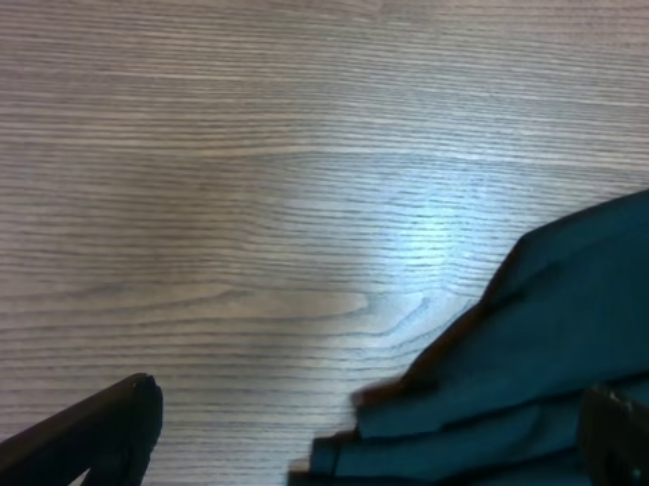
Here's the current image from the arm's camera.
To bring the tool in line with the black garment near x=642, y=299, nudge it right.
Along the tool axis, the black garment sits beyond the tool tip by 18.0 centimeters.
